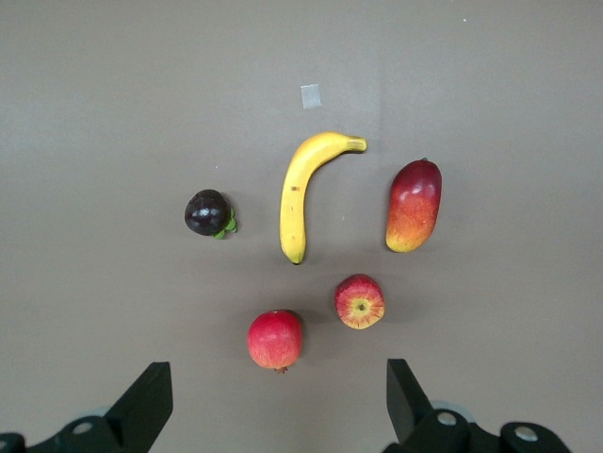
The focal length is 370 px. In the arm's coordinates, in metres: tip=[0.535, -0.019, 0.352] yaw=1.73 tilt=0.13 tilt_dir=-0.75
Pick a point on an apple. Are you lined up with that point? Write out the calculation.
Apple: pixel (359, 296)
Where the gripper would land: (322, 232)
Gap right in the picture ≈ 0.049 m
Gap up in the picture ≈ -0.074 m
Picture right, in the arm's axes = (cos(yaw), sin(yaw)) = (cos(1.73), sin(1.73)) = (-0.159, 0.987)
Picture up, in the arm's axes = (-sin(yaw), cos(yaw)) = (-0.987, -0.159)
Move = gap right × picture right + gap up × picture up = 0.049 × (-0.159, 0.987) + (-0.074) × (-0.987, -0.159) = (0.065, 0.060) m
New position = tip + move = (0.535, -0.019) + (0.065, 0.060) = (0.600, 0.041) m
Length of the move = √(0.065² + 0.060²) = 0.088 m
Lined up (within 0.02 m)? 0.088 ≥ 0.02, so no
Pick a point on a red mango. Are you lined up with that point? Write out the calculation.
Red mango: pixel (415, 192)
Where the gripper would land: (322, 232)
Gap right in the picture ≈ 0.116 m
Gap up in the picture ≈ 0.058 m
Picture right, in the arm's axes = (cos(yaw), sin(yaw)) = (cos(1.73), sin(1.73)) = (-0.159, 0.987)
Picture up, in the arm's axes = (-sin(yaw), cos(yaw)) = (-0.987, -0.159)
Move = gap right × picture right + gap up × picture up = 0.116 × (-0.159, 0.987) + 0.058 × (-0.987, -0.159) = (-0.076, 0.105) m
New position = tip + move = (0.535, -0.019) + (-0.076, 0.105) = (0.459, 0.086) m
Length of the move = √((-0.076)² + 0.105²) = 0.130 m
Lined up (within 0.02 m)? 0.130 ≥ 0.02, so no
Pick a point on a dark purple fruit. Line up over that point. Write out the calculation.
Dark purple fruit: pixel (208, 214)
Where the gripper would land: (322, 232)
Gap right in the picture ≈ -0.144 m
Gap up in the picture ≈ 0.033 m
Picture right, in the arm's axes = (cos(yaw), sin(yaw)) = (cos(1.73), sin(1.73)) = (-0.159, 0.987)
Picture up, in the arm's axes = (-sin(yaw), cos(yaw)) = (-0.987, -0.159)
Move = gap right × picture right + gap up × picture up = -0.144 × (-0.159, 0.987) + 0.033 × (-0.987, -0.159) = (-0.010, -0.147) m
New position = tip + move = (0.535, -0.019) + (-0.010, -0.147) = (0.525, -0.166) m
Length of the move = √((-0.010)² + (-0.147)²) = 0.147 m
Lined up already (within 0.02 m)? 0.147 ≥ 0.02, so no
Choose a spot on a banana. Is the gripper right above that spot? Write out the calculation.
Banana: pixel (323, 146)
Where the gripper would land: (322, 232)
Gap right in the picture ≈ 0.004 m
Gap up in the picture ≈ 0.117 m
Picture right, in the arm's axes = (cos(yaw), sin(yaw)) = (cos(1.73), sin(1.73)) = (-0.159, 0.987)
Picture up, in the arm's axes = (-sin(yaw), cos(yaw)) = (-0.987, -0.159)
Move = gap right × picture right + gap up × picture up = 0.004 × (-0.159, 0.987) + 0.117 × (-0.987, -0.159) = (-0.116, -0.015) m
New position = tip + move = (0.535, -0.019) + (-0.116, -0.015) = (0.419, -0.034) m
Length of the move = √((-0.116)² + (-0.015)²) = 0.117 m
Lined up (within 0.02 m)? 0.117 ≥ 0.02, so no
